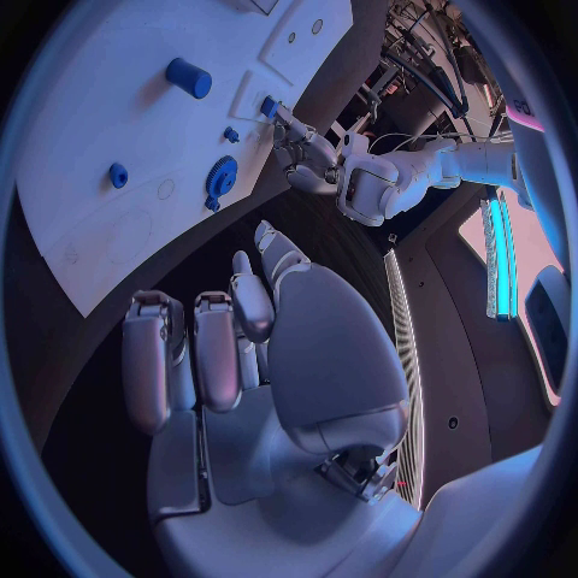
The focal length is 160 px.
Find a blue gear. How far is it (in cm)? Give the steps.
Position in the image: (222, 177)
Edges: (205, 205), (233, 159)
Size in the image = √((233 − 205)² + (205 − 159)²) = 54 px
True size ≈ 7.4 cm
Distance from the camera = focal length × true size ÷ size in the image = 160 × 7.4 ÷ 54 = 21.9 cm
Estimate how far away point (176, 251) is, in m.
0.254
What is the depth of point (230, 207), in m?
0.347
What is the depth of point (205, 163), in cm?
17.7
